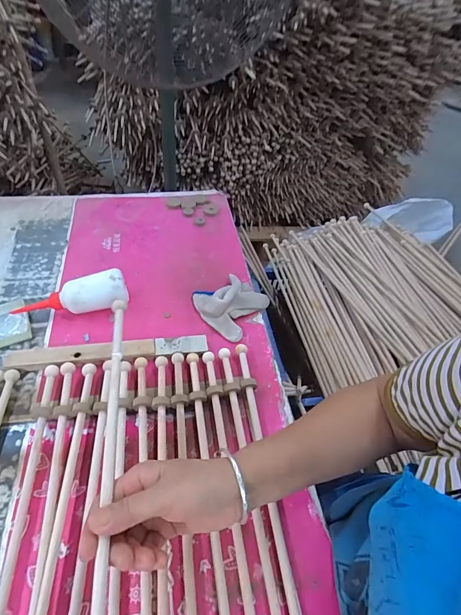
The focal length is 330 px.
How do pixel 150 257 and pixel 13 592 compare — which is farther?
pixel 150 257

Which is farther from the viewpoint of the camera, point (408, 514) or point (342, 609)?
point (342, 609)

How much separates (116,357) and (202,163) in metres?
1.182

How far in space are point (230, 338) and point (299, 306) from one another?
456mm

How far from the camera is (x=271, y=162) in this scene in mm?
1444

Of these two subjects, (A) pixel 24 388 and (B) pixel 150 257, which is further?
(B) pixel 150 257

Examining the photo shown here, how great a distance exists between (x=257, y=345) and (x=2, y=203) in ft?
2.108

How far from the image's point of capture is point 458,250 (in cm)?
186.0

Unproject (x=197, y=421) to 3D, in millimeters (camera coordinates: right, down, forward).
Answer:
(-45, 156, 456)

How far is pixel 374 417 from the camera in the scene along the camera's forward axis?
36.0cm

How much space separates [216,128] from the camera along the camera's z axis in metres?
1.297

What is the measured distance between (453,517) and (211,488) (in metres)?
0.181

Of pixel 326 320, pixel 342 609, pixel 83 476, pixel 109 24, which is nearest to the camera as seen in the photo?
pixel 342 609

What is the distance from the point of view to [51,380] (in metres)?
0.461

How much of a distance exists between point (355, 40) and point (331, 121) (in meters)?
0.270

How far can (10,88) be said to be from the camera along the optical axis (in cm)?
93.5

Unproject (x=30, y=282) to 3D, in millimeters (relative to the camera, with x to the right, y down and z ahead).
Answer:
(-360, -45, 602)

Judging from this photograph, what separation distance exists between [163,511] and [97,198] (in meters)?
0.693

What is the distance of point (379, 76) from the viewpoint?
126.2 centimetres

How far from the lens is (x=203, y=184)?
146.6cm

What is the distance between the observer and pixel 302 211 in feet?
5.251

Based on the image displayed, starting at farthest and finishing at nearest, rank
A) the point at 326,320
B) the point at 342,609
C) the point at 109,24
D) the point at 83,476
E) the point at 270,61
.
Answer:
the point at 270,61, the point at 109,24, the point at 326,320, the point at 83,476, the point at 342,609

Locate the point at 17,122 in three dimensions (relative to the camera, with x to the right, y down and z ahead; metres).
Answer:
(-0.648, -0.563, 1.015)
